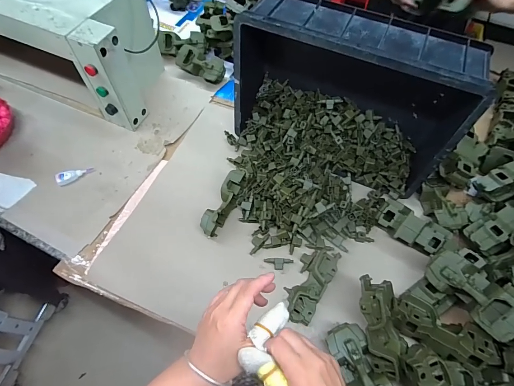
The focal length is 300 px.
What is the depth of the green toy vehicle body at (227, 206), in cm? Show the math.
Edge pixels: (244, 170), (205, 235)
True size ≈ 18.7 cm
Size in the image = √((244 − 205)² + (235 − 170)²) = 76 px
Depth = focal length × true size / size in the image = 300 × 18.7 / 76 = 73.8 cm
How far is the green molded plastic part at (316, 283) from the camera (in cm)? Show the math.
Edge pixels: (326, 250), (290, 319)
True size ≈ 17.7 cm
Size in the image = √((326 − 290)² + (319 − 250)²) = 78 px
Depth = focal length × true size / size in the image = 300 × 17.7 / 78 = 68.1 cm
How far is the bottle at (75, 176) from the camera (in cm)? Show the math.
Edge pixels: (55, 180), (94, 169)
True size ≈ 11.0 cm
Size in the image = √((94 − 55)² + (180 − 169)²) = 41 px
Depth = focal length × true size / size in the image = 300 × 11.0 / 41 = 80.5 cm
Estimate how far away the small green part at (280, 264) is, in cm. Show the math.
Edge pixels: (263, 261), (293, 261)
True size ≈ 7.0 cm
Size in the image = 293 − 263 = 30 px
Depth = focal length × true size / size in the image = 300 × 7.0 / 30 = 70.0 cm
